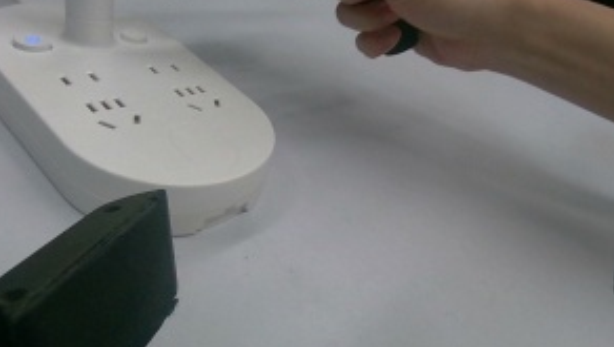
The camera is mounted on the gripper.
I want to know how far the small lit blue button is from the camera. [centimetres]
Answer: 24.0 centimetres
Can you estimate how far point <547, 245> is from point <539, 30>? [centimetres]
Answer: 13.4 centimetres
